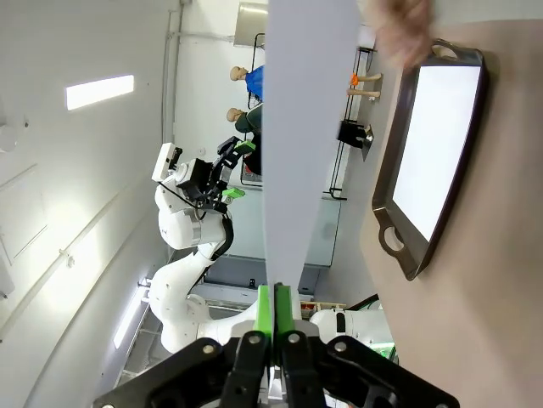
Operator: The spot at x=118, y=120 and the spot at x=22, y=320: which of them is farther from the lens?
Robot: The spot at x=118, y=120, I'd say.
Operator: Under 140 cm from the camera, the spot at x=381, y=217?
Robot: yes
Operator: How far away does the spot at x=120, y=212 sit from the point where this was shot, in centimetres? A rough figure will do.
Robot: Somewhere near 317 cm.
